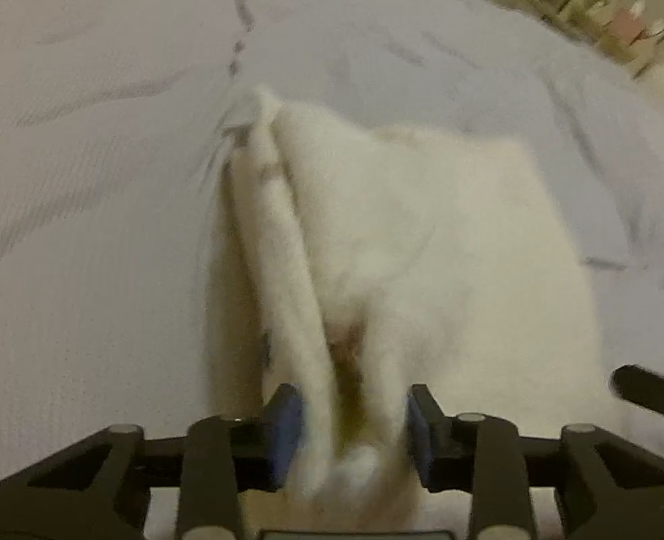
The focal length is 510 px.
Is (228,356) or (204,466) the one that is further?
(228,356)

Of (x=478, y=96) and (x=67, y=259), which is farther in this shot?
(x=478, y=96)

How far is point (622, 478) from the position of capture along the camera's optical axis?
0.242ft

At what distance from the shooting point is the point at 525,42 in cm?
98.8

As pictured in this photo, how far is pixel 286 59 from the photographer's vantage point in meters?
0.409

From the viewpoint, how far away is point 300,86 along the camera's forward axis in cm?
39.3

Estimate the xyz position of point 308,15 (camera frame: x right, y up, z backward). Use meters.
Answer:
(-0.030, 0.277, -0.500)

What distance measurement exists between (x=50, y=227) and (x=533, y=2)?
219.0 cm

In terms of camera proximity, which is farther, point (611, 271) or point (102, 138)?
point (611, 271)

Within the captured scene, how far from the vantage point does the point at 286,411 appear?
11.5 cm

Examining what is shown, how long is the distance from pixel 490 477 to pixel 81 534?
6.4 cm

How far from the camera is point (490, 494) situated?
70 millimetres

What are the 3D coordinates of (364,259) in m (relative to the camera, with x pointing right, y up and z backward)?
(0.012, 0.004, -0.186)

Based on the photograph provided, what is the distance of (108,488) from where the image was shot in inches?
2.82

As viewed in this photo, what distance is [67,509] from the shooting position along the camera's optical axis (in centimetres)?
6.3

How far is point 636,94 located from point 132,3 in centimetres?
115.7

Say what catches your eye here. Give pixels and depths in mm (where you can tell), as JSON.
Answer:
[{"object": "fluffy white garment", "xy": [434, 247]}, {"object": "grey bedspread", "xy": [28, 146], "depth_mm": 212}]

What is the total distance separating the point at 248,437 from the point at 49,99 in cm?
23.7
